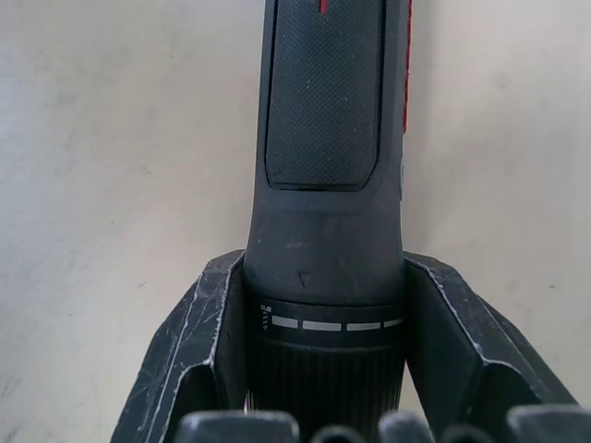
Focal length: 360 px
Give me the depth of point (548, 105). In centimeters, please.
about 10.0cm
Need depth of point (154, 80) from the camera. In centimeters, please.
about 11.2cm
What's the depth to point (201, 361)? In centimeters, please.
about 5.9cm
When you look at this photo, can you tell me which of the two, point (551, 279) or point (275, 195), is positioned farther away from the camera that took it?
point (551, 279)
